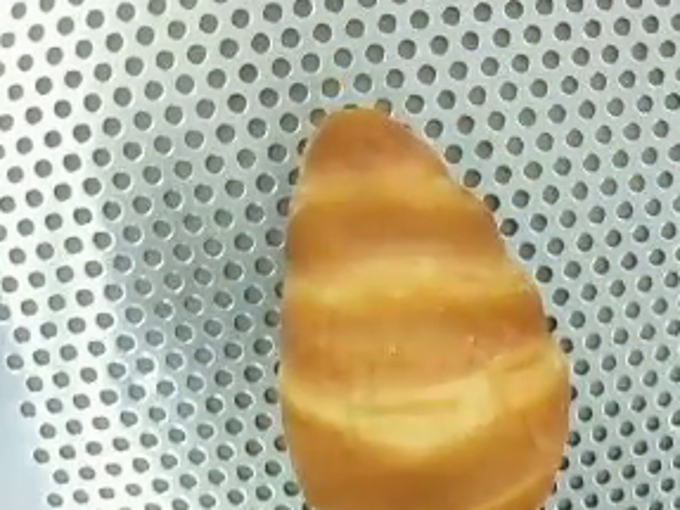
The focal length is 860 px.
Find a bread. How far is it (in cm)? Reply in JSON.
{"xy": [422, 378], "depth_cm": 18.2}
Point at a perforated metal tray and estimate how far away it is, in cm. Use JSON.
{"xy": [621, 15], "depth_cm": 21.1}
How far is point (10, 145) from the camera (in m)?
0.20
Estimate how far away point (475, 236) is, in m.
0.19
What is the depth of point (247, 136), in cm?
20.9
